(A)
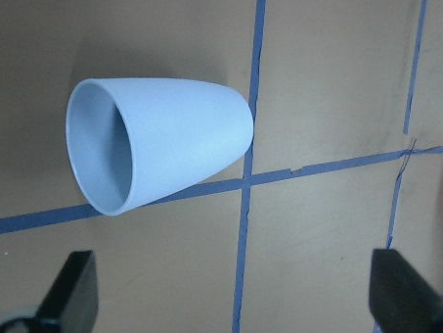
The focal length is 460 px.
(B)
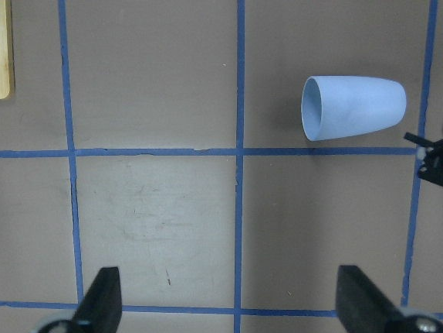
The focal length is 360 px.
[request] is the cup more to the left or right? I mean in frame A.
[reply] left
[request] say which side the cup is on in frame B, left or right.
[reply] right
